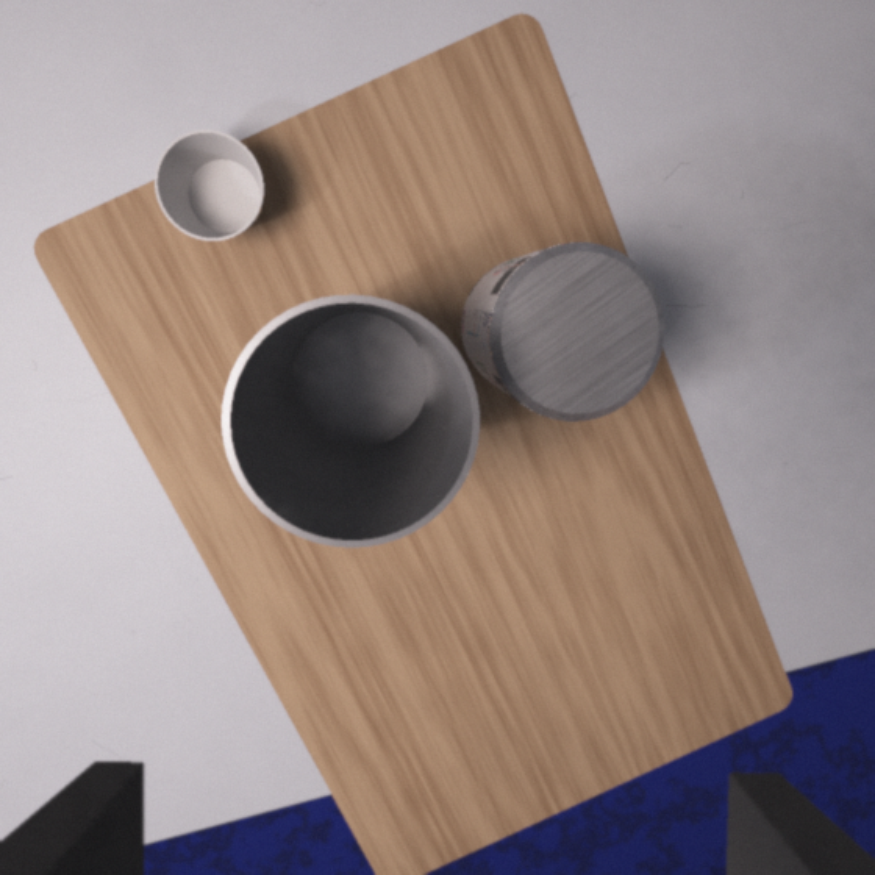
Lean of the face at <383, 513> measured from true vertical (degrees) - 1°
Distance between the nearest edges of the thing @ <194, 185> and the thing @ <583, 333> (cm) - 11 cm
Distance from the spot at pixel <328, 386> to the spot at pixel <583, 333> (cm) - 16 cm
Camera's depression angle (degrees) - 78°
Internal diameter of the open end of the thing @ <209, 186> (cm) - 5 cm
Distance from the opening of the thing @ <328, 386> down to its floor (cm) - 15 cm
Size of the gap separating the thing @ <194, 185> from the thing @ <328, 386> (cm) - 5 cm
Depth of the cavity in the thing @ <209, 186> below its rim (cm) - 4 cm
